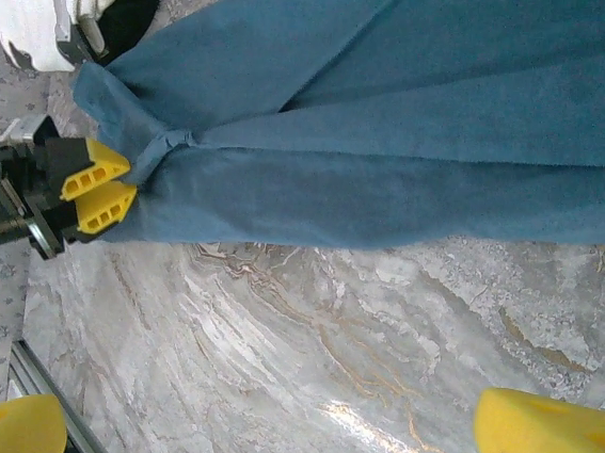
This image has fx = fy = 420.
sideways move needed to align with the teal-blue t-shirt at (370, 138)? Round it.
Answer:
About 5 centimetres to the right.
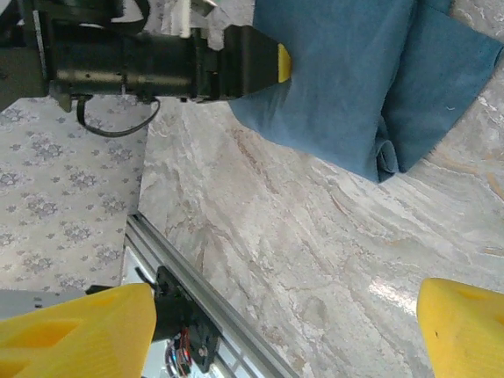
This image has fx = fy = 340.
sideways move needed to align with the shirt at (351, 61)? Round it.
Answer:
About 5 centimetres to the right.
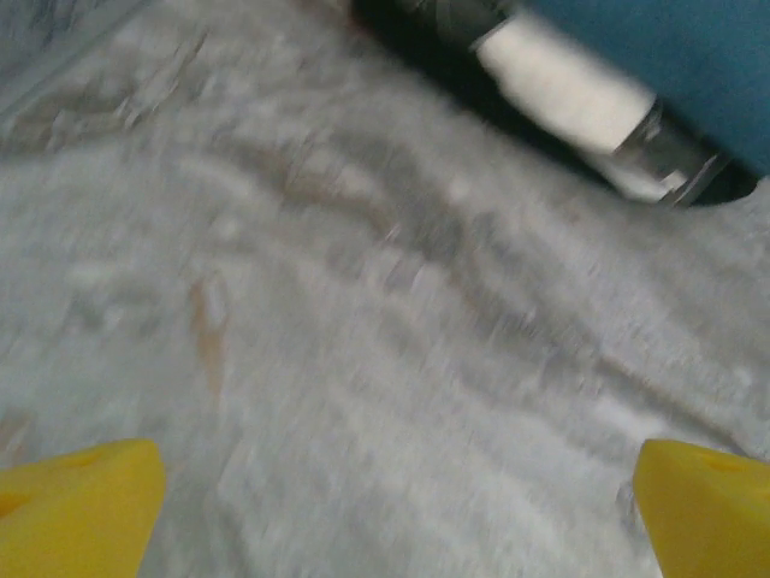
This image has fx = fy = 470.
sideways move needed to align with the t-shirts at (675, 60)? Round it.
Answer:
About 12 centimetres to the right.
